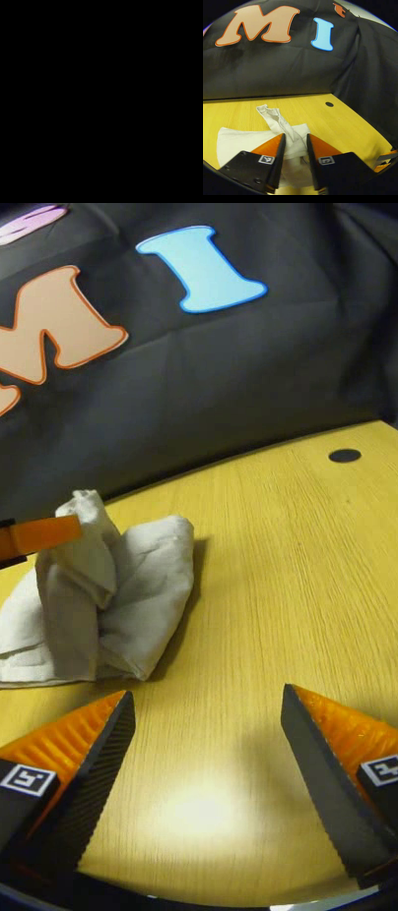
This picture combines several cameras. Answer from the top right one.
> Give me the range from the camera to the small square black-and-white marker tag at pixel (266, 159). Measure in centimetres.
It's roughly 5.9 centimetres from the lens.
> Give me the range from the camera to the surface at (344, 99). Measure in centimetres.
It's roughly 69.8 centimetres from the lens.
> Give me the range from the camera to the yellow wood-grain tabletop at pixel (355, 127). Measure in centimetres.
It's roughly 33.9 centimetres from the lens.
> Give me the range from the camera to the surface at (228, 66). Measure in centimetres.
It's roughly 25.8 centimetres from the lens.
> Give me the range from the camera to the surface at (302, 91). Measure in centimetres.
It's roughly 53.6 centimetres from the lens.
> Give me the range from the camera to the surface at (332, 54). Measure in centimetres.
It's roughly 45.0 centimetres from the lens.
